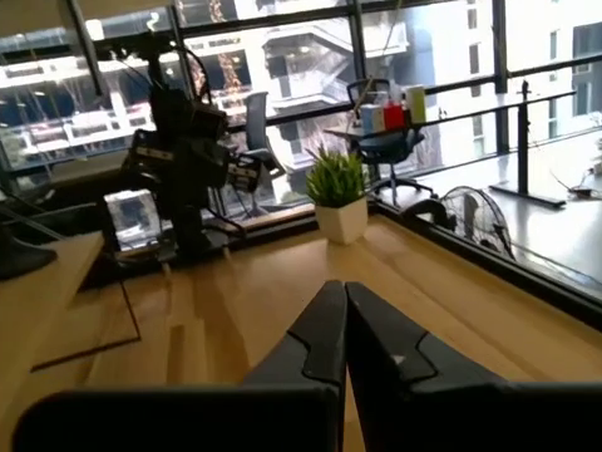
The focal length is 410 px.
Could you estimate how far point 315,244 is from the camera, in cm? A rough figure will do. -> The camera is 72cm from point 315,244.
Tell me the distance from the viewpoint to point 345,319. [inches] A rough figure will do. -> Close to 3in.
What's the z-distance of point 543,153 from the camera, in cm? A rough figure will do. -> It's about 397cm away.
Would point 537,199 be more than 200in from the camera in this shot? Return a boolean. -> False
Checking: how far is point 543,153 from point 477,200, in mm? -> They're about 2770mm apart.
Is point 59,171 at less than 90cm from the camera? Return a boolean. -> False
